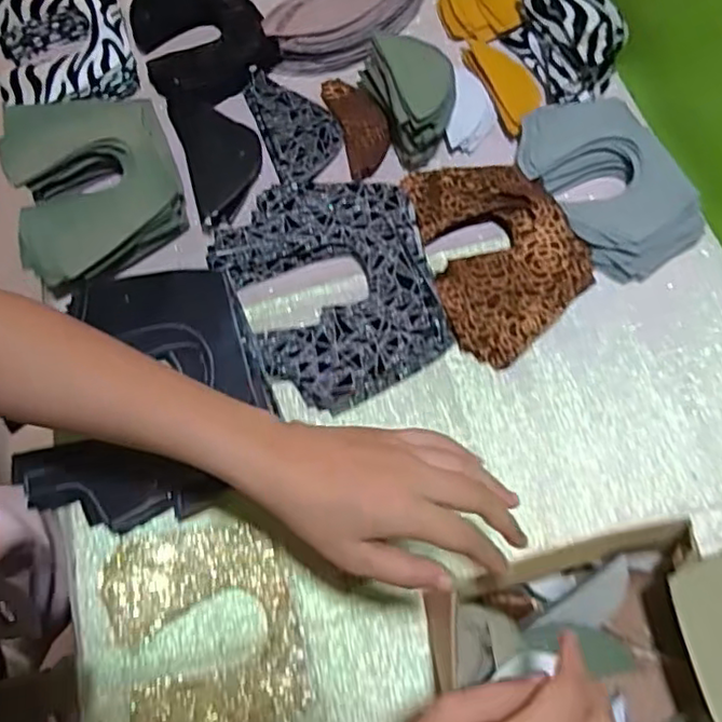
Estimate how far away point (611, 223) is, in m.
0.60
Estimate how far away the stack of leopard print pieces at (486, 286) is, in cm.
59.6
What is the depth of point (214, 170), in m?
0.63
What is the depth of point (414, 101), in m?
0.61
